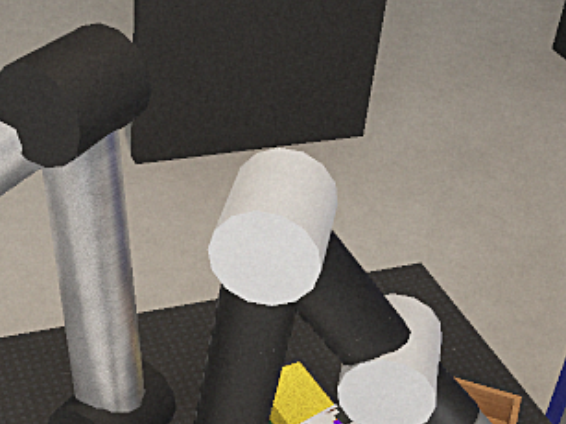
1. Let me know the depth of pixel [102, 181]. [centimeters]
85
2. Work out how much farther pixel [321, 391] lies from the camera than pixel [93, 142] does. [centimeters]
40
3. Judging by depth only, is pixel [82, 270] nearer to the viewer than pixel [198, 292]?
Yes.
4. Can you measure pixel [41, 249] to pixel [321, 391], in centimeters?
159
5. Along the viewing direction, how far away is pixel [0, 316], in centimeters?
244
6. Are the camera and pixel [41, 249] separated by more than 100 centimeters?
Yes.
